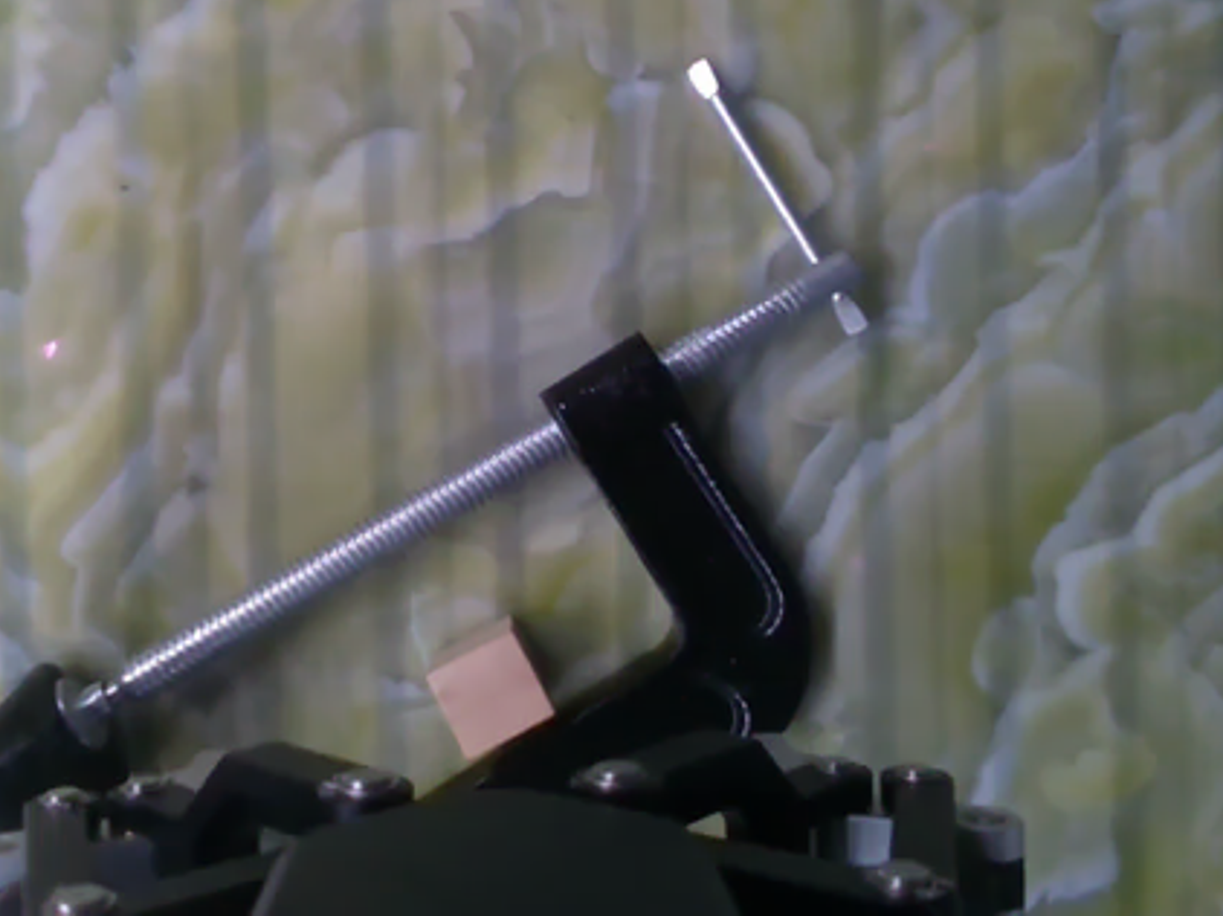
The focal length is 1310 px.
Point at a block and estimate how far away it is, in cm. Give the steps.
Location: (488, 688)
Edge pixels: (444, 712), (531, 666)
Apparent span = √((531 - 444)² + (712 - 666)²) = 98 px
True span ≈ 3.0 cm
Distance from the camera = focal length × true span / apparent span = 1310 × 3.0 / 98 = 40.1 cm
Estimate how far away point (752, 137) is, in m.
0.407
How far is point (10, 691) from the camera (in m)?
0.403
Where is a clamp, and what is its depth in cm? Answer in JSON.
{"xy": [696, 526], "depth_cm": 39.1}
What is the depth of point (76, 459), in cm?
40.4
